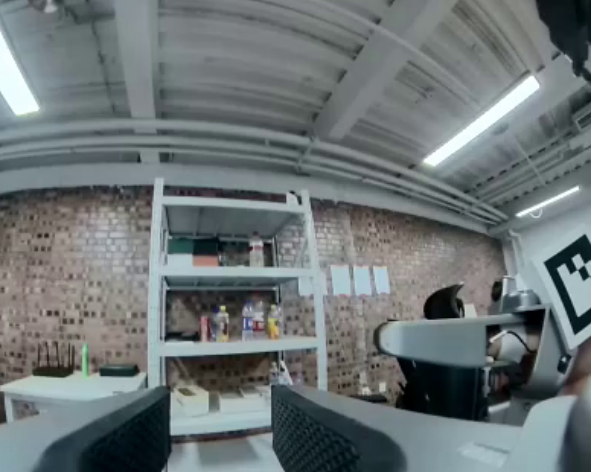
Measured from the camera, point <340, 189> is 2.8 metres away.
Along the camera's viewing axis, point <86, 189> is 1.5 metres out.
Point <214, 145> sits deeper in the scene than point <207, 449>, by 0.7 metres.
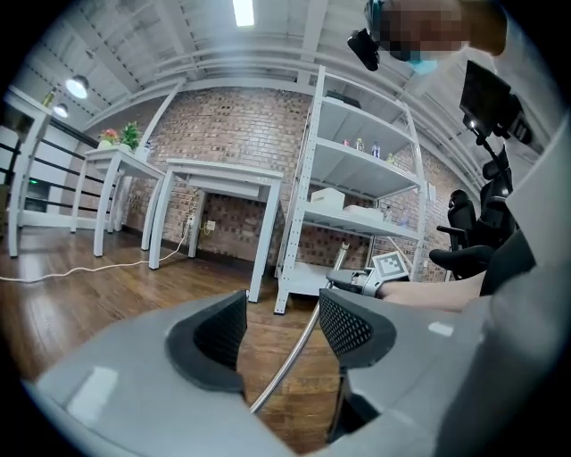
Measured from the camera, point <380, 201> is 1.4 metres away.
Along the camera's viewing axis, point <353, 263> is 1.4 metres out.
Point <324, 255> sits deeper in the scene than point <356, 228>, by 0.3 metres.
